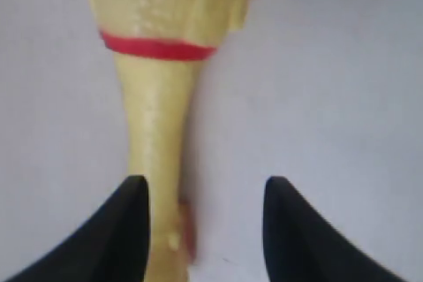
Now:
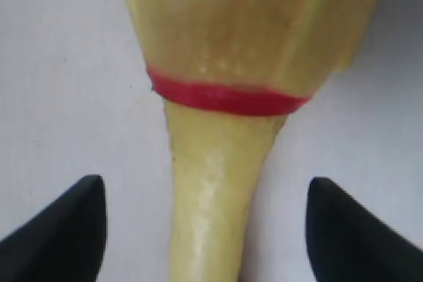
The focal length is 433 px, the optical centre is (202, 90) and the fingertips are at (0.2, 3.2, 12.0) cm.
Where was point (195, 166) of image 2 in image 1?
[136, 99]
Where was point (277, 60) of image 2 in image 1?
[186, 22]
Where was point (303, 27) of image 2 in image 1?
out of view
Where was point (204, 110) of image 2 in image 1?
[140, 57]
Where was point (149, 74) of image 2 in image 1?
[100, 33]
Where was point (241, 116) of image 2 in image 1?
[166, 62]
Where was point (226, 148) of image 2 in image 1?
[157, 86]
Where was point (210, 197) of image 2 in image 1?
[150, 122]
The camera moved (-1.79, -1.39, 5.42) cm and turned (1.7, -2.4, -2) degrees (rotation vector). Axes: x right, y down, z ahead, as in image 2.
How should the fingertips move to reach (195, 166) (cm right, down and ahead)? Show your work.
Same point in image 1: (136, 99)
Lens distortion: small
Corrected for the turn = (136, 99) rotated by (-1.7, 2.4, 2) degrees = (154, 110)
Disparity in y = 110 - 166 = -56 px
Pixels from centre = 110 - 90 = 20 px
Depth = (focal length × move down - pixels from centre × move ahead) / disparity = (433 × (-1.39) - 20 × 5.42) / (-56) = (-601.87 - 108.4) / (-56) = -710.27 / (-56) = 12.7 cm
Right of the camera = (x - centre x) × depth / focal length = (195 - 202) × 12.7 / 433 = -0.2 cm
Down from the camera = (y - centre y) × depth / focal length = (166 - 90) × 12.7 / 433 = 2.2 cm
Offset = (right, down, depth) - fingertips = (-0.2, 2.2, 12.7) - (0.2, 3.2, 12.0) = (-0.4, -1.0, 0.7) cm
If I closed now, would that point be between the fingertips? maybe
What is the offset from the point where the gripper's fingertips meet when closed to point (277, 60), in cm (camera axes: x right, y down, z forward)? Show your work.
Same point in image 1: (186, 22)
Lens distortion: small
Corrected for the turn = (186, 22) rotated by (-1.7, 2.4, 2) degrees = (206, 35)
Disparity in x = 206 - 277 = -71 px
Pixels from centre = 206 - 202 = 4 px
Depth = (focal length × move right - pixels from centre × move ahead) / disparity = (433 × (-1.79) - 4 × 5.42) / (-71) = (-775.07 - 21.68) / (-71) = -796.75 / (-71) = 11.2 cm
Right of the camera = (x - centre x) × depth / focal length = (277 - 202) × 11.2 / 433 = 1.9 cm
Down from the camera = (y - centre y) × depth / focal length = (60 - 90) × 11.2 / 433 = -0.8 cm
Offset = (right, down, depth) - fingertips = (1.9, -0.8, 11.2) - (0.2, 3.2, 12.0) = (1.7, -4.0, -0.8) cm
If I closed now, would that point be between the fingertips? no
